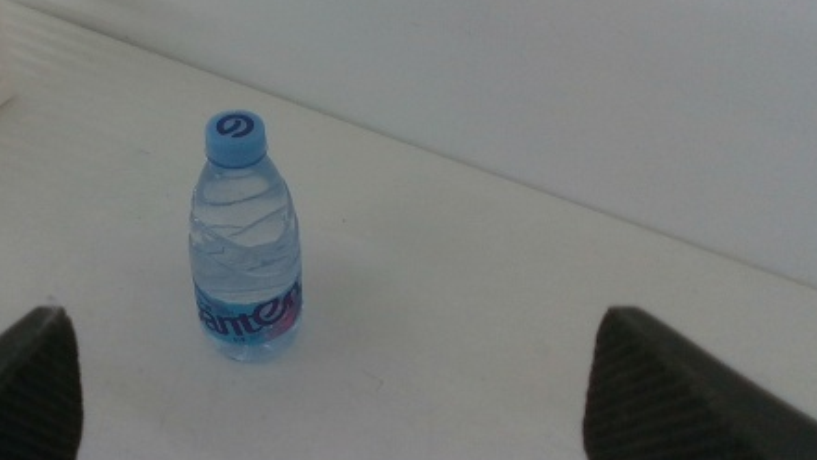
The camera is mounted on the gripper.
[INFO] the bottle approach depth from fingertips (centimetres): 29.8
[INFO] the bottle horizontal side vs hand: left
